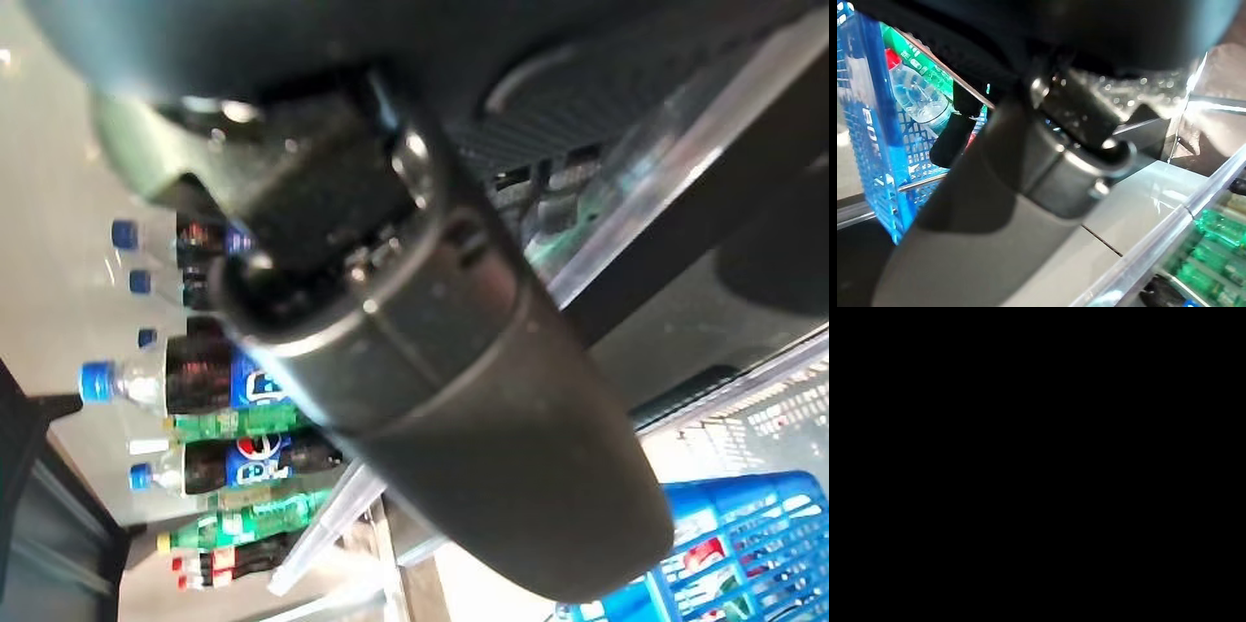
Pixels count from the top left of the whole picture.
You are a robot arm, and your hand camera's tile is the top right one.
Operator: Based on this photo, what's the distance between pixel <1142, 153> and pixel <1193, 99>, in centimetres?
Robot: around 46.4 cm
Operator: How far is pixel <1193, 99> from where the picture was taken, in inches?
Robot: around 42.0 in
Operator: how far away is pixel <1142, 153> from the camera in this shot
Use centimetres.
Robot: around 97.9 cm
